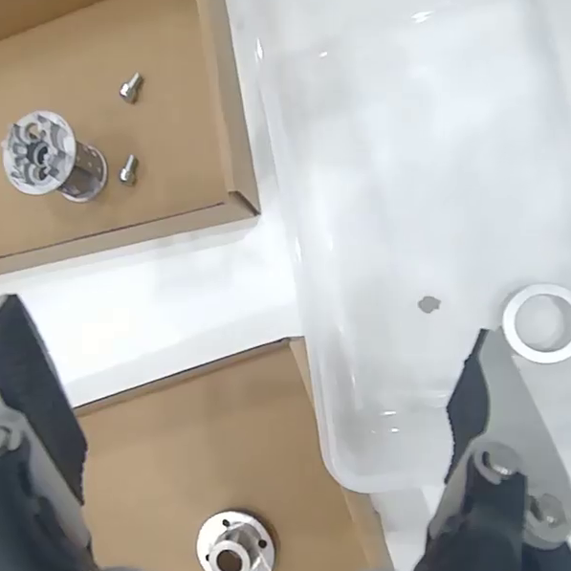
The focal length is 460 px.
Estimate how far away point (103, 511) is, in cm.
34.8
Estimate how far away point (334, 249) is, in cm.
31.3
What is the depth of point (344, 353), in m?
0.309
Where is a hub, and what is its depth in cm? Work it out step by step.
Location: (237, 549)
Edge pixels: (201, 567), (270, 533)
Size in the image = sqrt((270 - 201)^2 + (567 - 533)^2) = 77 px
Real size ≈ 5.4 cm
Depth = focal length * real size / size in the image = 460 * 5.4 / 77 = 32.3 cm
